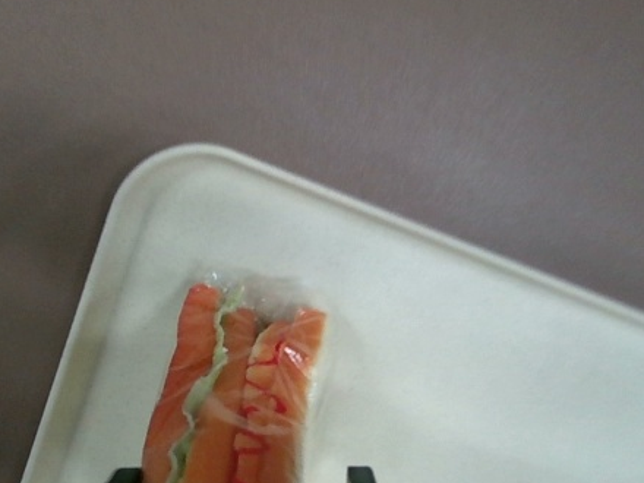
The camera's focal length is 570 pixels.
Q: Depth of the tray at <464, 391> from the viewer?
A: The tray at <464, 391> sits about 234 mm away.
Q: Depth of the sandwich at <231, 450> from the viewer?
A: The sandwich at <231, 450> sits about 166 mm away.
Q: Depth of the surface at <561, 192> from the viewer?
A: The surface at <561, 192> sits about 229 mm away.
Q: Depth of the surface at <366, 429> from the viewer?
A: The surface at <366, 429> sits about 232 mm away.
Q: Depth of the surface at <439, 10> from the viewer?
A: The surface at <439, 10> sits about 217 mm away.
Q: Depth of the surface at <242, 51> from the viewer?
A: The surface at <242, 51> sits about 213 mm away.
